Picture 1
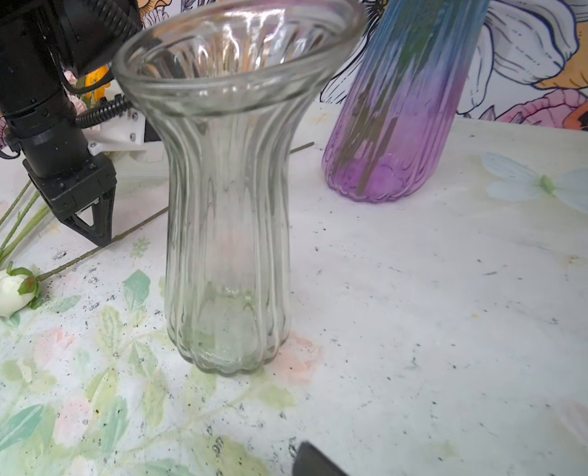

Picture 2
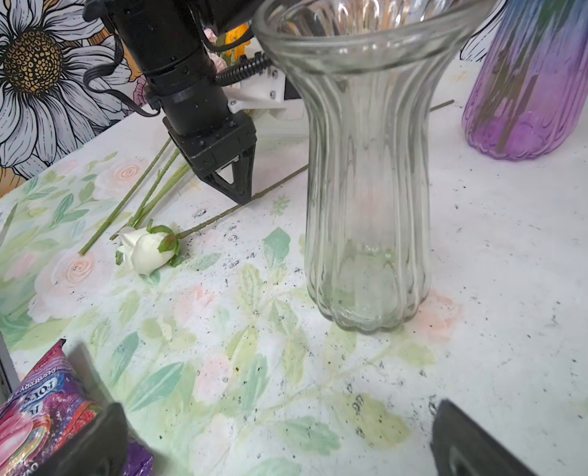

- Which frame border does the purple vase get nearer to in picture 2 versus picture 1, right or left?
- Right
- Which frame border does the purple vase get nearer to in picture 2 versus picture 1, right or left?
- Right
